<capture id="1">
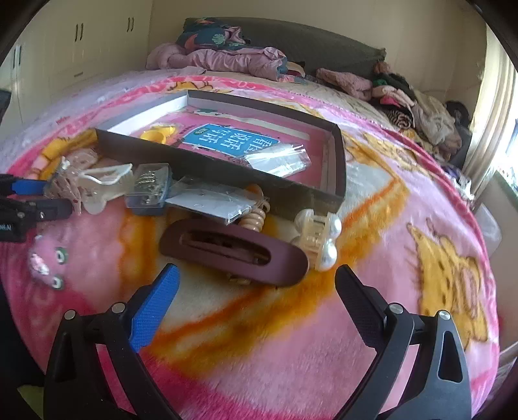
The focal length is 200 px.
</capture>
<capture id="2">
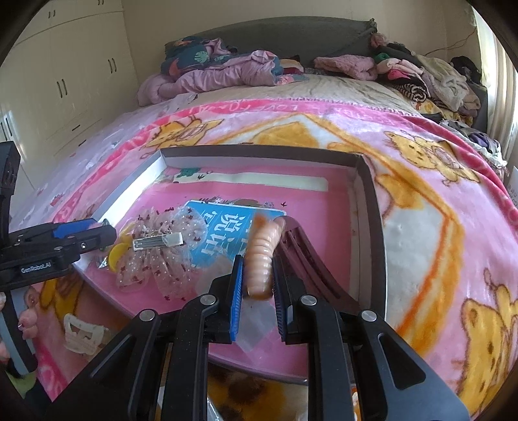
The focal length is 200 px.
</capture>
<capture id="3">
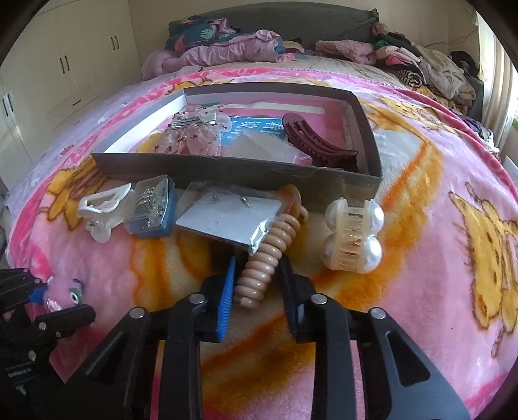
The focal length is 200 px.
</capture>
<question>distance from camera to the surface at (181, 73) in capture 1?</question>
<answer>0.791 metres</answer>
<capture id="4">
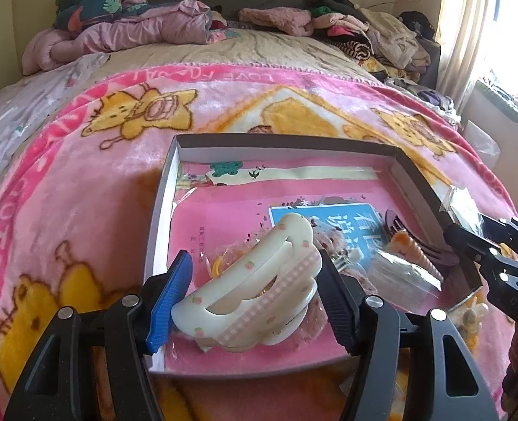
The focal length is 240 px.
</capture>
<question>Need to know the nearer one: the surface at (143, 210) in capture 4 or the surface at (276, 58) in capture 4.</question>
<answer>the surface at (143, 210) in capture 4</answer>
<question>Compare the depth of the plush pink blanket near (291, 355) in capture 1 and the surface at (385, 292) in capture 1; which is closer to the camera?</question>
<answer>the plush pink blanket near (291, 355) in capture 1</answer>
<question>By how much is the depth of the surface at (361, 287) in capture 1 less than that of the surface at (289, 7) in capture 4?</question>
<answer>1.075 metres</answer>
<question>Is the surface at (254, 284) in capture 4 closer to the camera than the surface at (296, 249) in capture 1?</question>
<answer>yes</answer>
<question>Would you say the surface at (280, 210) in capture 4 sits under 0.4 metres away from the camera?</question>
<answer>yes</answer>
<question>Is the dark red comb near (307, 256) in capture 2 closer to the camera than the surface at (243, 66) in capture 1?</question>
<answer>yes</answer>
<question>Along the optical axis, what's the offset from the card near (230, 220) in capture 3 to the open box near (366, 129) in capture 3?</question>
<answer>0.045 metres</answer>
